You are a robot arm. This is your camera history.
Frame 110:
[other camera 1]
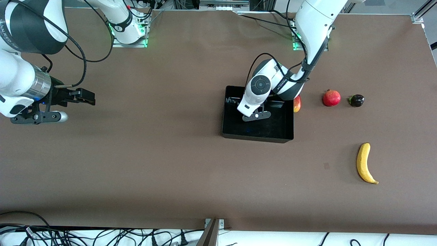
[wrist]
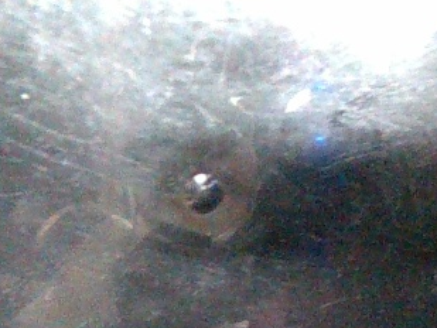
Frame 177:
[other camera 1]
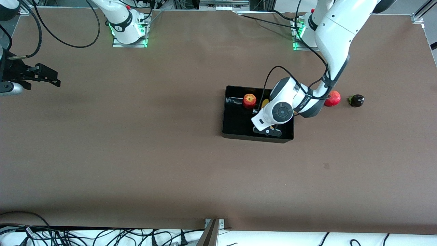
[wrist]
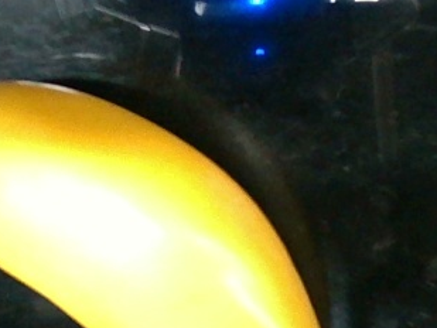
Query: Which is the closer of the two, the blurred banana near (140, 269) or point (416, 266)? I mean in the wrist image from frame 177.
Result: The nearer one is the blurred banana near (140, 269).
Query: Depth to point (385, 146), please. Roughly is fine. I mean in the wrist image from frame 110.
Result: 129 mm from the camera.
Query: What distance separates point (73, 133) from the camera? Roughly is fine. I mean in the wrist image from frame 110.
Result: Roughly 145 mm.
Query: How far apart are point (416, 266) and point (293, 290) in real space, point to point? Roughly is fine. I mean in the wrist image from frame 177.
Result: Roughly 39 mm in a straight line.
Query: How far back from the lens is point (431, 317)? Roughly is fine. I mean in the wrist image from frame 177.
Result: Estimated at 133 mm.
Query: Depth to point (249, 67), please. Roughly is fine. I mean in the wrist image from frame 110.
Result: Estimated at 132 mm.
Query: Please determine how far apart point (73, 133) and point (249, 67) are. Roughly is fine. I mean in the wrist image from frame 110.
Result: Estimated: 47 mm.
